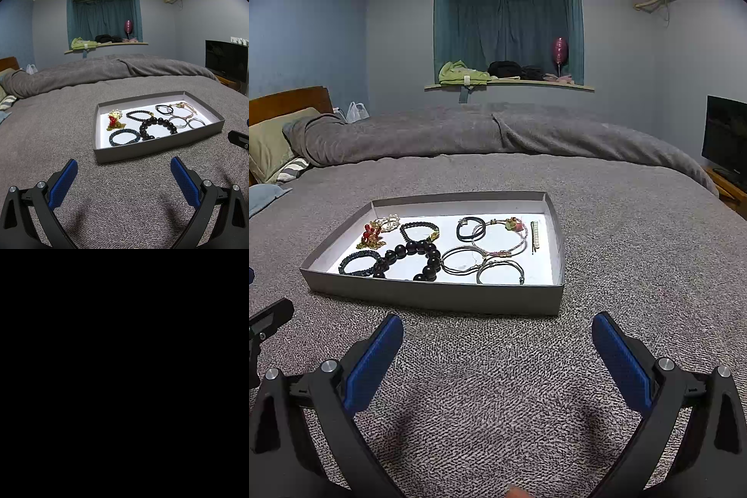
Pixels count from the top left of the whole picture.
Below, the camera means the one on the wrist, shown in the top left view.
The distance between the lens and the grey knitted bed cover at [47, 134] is 27.8 centimeters.
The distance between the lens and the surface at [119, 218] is 11.1 centimeters.
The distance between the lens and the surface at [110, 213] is 11.8 centimeters.
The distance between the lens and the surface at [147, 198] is 13.3 centimeters.
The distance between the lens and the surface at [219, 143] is 18.8 centimeters.
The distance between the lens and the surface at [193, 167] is 16.0 centimeters.
